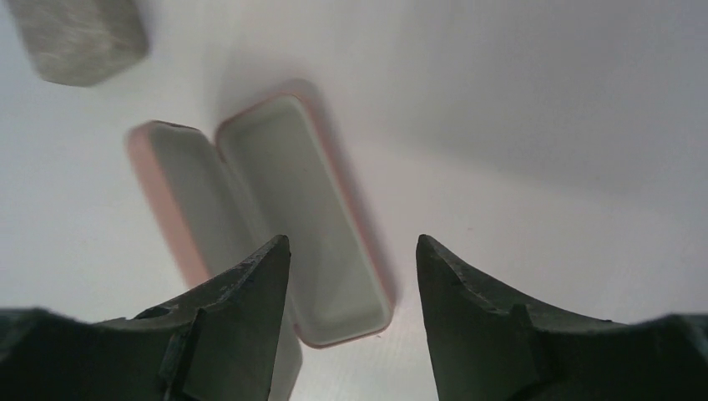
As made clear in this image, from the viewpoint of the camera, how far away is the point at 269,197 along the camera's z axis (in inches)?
9.61

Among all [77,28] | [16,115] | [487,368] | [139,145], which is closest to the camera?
[487,368]

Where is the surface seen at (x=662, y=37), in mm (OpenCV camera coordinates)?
(157, -84, 182)

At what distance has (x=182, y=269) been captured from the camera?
0.557 ft

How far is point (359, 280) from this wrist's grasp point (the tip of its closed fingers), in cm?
9.7

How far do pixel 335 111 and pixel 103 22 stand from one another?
0.149m

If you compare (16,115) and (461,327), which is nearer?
(461,327)

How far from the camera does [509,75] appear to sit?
20.1cm

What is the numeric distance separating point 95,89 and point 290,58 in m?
0.154

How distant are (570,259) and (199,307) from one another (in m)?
0.206

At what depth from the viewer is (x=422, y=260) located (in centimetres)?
13.6

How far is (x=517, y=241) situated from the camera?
21.3 cm

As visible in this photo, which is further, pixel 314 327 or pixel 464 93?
pixel 314 327

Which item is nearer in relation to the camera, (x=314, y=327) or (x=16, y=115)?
(x=314, y=327)

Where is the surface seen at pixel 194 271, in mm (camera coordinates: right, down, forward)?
(-77, 33, 169)

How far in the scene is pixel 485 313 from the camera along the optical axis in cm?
7.3

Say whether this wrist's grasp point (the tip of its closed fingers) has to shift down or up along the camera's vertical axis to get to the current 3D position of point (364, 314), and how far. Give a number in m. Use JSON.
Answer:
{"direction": "down", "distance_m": 0.060}

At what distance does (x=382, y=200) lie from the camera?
0.227 meters

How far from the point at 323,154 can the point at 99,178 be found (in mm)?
181

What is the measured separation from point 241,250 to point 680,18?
0.869 ft

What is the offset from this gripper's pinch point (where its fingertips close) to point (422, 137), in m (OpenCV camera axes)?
(0.041, -0.055, 0.067)

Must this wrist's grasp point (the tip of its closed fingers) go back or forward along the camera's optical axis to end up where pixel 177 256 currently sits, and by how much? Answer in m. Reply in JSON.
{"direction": "forward", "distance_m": 0.020}

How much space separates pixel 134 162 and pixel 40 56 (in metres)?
0.138

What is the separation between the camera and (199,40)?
23.7 cm

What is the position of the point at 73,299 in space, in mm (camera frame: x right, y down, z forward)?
(-238, 83, 298)

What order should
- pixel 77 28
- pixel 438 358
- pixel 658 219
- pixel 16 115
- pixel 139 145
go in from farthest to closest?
1. pixel 16 115
2. pixel 77 28
3. pixel 658 219
4. pixel 139 145
5. pixel 438 358

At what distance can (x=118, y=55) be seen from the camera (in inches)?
9.01
